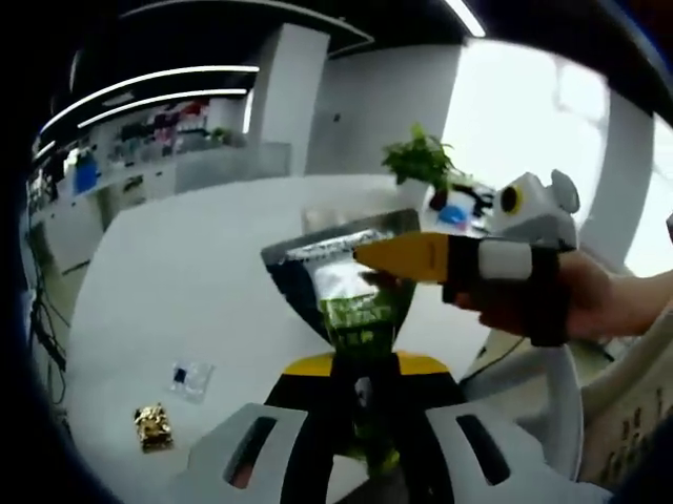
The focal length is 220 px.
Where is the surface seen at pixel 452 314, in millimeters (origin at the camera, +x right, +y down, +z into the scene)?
(189, 112, 409)

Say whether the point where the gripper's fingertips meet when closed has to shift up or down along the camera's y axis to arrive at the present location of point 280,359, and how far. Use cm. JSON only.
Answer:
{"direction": "down", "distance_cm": 8.8}

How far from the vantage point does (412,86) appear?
77.47 inches

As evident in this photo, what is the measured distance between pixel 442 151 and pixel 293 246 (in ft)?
3.20

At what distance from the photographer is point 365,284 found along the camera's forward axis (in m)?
0.13

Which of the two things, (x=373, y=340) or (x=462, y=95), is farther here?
(x=462, y=95)

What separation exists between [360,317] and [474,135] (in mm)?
2407

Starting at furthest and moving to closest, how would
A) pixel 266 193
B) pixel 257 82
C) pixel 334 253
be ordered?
pixel 257 82 > pixel 266 193 > pixel 334 253

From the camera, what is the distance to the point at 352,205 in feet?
2.83

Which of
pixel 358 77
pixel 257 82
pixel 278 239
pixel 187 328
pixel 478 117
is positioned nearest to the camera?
pixel 187 328

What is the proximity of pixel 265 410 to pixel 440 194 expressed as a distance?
1091mm

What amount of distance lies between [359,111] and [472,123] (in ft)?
4.92

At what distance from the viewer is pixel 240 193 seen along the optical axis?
821 mm

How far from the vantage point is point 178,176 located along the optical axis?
0.81 m

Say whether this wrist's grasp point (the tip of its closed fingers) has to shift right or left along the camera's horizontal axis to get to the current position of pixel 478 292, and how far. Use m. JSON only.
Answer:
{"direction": "right", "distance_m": 0.083}

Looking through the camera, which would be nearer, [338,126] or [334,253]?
[334,253]

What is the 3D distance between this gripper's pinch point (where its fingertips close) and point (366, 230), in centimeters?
7.3

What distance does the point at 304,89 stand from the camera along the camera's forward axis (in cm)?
209.5

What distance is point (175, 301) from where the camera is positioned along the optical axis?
11.77 inches

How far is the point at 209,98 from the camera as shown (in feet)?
10.80

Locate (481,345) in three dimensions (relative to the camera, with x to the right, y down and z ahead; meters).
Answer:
(0.225, 0.160, 0.342)

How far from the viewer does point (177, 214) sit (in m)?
0.58

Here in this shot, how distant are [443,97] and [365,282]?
2601 mm

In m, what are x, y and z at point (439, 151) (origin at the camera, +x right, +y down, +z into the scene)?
(0.368, -0.486, 0.887)

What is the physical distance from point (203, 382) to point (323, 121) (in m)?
3.53

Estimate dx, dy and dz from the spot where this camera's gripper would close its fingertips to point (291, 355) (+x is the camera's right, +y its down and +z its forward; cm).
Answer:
(-8.9, 8.4, 15.6)

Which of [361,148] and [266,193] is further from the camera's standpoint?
[361,148]
